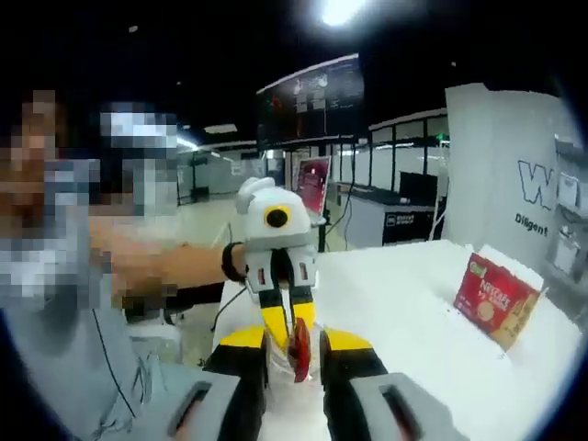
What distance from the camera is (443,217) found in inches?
84.05

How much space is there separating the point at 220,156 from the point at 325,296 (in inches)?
205.24

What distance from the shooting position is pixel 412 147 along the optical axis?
10.484 feet

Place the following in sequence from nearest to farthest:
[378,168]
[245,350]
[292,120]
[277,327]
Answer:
1. [245,350]
2. [277,327]
3. [292,120]
4. [378,168]

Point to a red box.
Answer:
(496, 298)

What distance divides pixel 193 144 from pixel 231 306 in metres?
5.654

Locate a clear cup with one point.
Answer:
(280, 377)

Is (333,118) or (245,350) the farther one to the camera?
(333,118)

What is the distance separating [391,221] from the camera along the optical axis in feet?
7.014

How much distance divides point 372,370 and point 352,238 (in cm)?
294.2

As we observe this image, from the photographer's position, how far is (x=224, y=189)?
16.296 feet

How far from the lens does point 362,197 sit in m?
2.563

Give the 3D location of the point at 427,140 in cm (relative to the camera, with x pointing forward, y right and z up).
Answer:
(275.8, 256.6, 190.1)

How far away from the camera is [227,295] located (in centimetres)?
50.9

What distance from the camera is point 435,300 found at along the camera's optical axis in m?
0.435

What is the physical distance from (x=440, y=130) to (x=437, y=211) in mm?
1859

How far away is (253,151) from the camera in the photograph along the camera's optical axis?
15.559ft

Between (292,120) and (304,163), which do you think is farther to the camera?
(304,163)

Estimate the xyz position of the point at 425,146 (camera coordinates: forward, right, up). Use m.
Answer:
(2.849, 2.551, 1.790)

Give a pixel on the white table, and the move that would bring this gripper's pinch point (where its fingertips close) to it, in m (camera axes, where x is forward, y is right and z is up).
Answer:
(413,312), offset (0.279, 0.295, -0.137)
